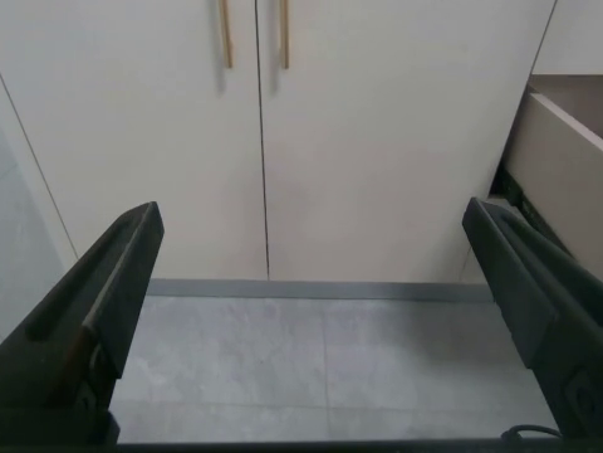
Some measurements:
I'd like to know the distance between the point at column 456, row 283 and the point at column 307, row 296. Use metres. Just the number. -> 0.33
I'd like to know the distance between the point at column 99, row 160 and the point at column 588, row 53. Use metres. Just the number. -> 0.79
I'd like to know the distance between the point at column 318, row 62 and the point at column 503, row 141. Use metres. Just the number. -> 0.34
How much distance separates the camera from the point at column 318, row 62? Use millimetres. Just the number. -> 613
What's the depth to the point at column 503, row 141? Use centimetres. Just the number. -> 70
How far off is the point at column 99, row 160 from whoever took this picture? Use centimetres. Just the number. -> 70
